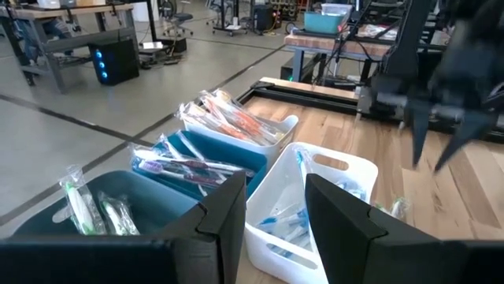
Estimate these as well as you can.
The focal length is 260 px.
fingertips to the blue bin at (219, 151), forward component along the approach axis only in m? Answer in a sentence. The fingertips would draw level with the blue bin at (219, 151) after a forward move of 0.32 m.
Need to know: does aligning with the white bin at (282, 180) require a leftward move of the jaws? No.
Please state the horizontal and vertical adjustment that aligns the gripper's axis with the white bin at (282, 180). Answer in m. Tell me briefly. Go 0.03 m right and 0.14 m down.
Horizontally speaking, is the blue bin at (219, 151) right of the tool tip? No.
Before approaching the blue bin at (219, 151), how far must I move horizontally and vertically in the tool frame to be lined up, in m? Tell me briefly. Shift 0.07 m left and 0.11 m down.
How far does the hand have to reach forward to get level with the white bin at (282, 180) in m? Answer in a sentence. The forward distance from the fingertips along the tool axis to the white bin at (282, 180) is 0.27 m.
